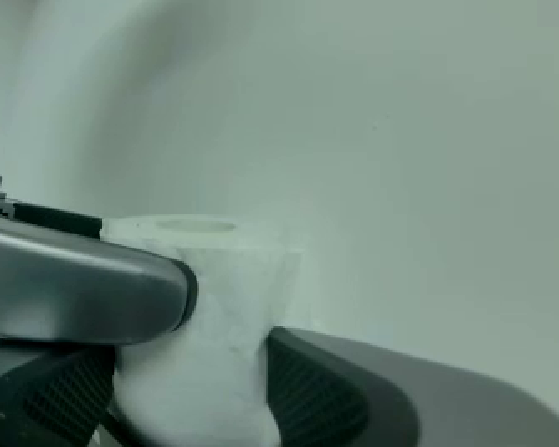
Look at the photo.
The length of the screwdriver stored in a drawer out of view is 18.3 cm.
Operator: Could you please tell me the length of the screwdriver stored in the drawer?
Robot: The screwdriver stored in the drawer is 18.3 cm long.
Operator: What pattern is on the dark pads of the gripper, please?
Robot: A crosshatched grid texture
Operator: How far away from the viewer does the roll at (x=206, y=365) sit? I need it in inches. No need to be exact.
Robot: About 3 inches
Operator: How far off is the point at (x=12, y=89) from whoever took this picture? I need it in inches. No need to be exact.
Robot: About 18 inches
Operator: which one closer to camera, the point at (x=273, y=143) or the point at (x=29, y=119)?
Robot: The point at (x=273, y=143)
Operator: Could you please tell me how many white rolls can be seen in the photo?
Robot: There is one white roll in the photo.
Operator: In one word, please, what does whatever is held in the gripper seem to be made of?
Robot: Paper
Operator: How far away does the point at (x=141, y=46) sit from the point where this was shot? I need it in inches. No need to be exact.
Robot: About 9 inches
